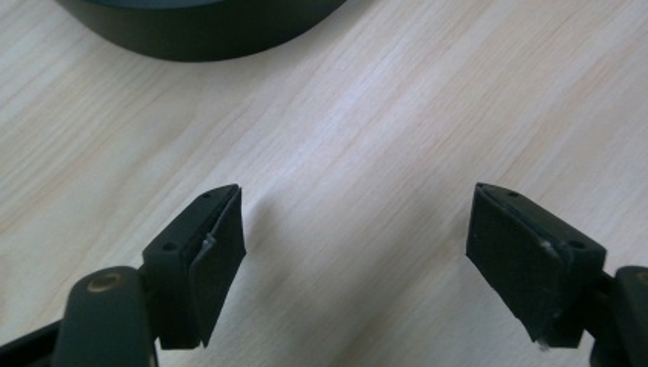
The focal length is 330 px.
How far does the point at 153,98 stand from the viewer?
0.124m

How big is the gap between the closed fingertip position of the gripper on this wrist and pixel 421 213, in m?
0.025

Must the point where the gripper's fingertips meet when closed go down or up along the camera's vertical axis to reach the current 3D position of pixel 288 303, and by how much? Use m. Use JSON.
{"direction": "down", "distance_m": 0.033}

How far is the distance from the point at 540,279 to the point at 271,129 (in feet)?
0.304

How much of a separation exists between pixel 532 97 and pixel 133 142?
0.486 ft

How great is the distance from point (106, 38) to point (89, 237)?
7.6 cm

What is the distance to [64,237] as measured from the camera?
118 millimetres

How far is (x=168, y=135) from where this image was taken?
122 millimetres

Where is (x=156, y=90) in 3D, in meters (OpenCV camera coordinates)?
(-0.063, -0.035, 0.125)

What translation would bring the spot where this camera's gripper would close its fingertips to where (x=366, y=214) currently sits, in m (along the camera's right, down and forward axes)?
(0.005, 0.003, 0.003)

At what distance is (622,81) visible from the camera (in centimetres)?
12.1

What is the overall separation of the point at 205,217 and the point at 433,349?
86mm

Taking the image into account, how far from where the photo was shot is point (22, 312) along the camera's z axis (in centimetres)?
11.4

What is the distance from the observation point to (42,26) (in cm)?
12.9

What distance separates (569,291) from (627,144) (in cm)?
8.8

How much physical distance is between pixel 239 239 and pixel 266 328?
0.039m

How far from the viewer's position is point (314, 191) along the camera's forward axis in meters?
0.118

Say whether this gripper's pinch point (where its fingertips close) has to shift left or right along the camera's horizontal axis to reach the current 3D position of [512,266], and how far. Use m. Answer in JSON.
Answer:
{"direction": "right", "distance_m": 0.035}

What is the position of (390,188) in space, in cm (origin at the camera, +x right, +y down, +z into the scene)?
(2.3, 0.2, 11.8)

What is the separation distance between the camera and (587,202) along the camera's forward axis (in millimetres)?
115

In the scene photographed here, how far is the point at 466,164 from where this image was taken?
0.118m

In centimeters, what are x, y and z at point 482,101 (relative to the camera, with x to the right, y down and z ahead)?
(5.8, -3.0, 12.1)
